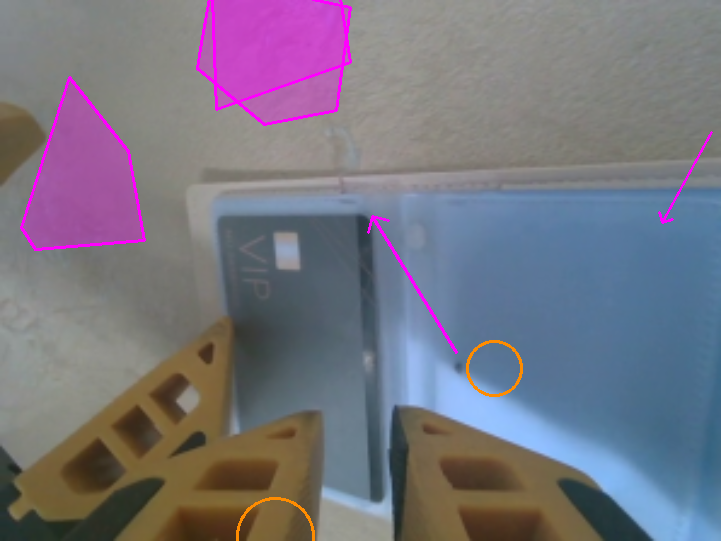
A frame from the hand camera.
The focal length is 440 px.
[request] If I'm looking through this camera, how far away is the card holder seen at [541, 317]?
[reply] 10.1 centimeters
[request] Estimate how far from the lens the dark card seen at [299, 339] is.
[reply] 13.6 centimeters
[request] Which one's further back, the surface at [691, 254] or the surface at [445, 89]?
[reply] the surface at [445, 89]
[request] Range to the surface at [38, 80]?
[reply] 19.2 centimeters
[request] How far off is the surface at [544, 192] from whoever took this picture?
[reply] 9.7 centimeters
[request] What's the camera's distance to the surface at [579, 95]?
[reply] 9.2 centimeters
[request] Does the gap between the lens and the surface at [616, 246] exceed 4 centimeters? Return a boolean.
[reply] true
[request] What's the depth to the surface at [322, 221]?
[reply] 12.3 centimeters
